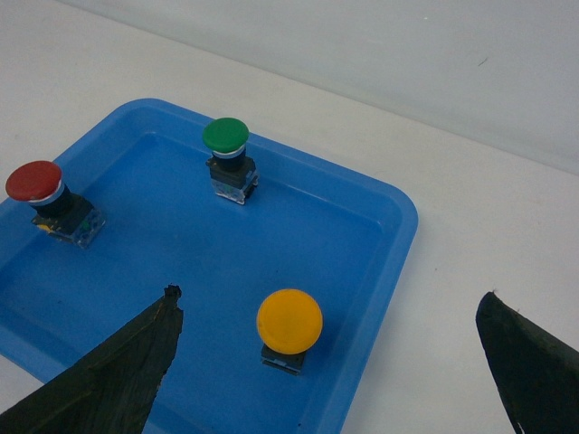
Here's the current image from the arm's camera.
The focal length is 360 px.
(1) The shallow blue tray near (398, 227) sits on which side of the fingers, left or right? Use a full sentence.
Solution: Aligning the TCP with the shallow blue tray near (398, 227) requires a shift to the right.
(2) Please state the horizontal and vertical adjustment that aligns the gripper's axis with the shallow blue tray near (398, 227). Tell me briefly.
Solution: Go 2.9 inches to the right and 3.2 inches down.
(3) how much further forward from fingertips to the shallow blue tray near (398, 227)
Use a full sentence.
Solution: The along-axis distance from the fingertips to the shallow blue tray near (398, 227) works out to 7.1 inches.
